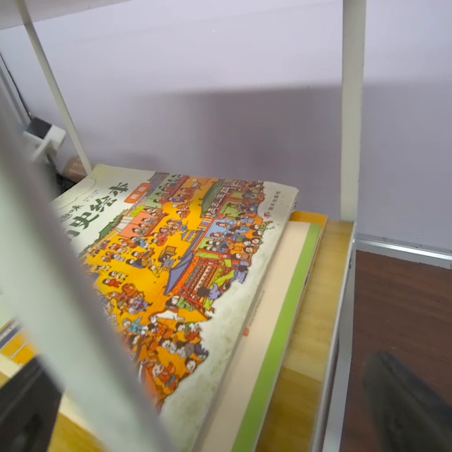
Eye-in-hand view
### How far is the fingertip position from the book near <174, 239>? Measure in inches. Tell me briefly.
5.5 in.

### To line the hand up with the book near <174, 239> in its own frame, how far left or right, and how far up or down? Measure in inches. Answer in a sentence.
You'd move 0.6 in to the left and 2.1 in down.

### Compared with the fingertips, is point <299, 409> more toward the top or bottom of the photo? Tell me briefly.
Point <299, 409> is closer to the bottom edge than the fingertips.

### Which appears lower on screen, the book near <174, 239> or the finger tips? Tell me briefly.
In the shot, the finger tips appear lower than the book near <174, 239>.

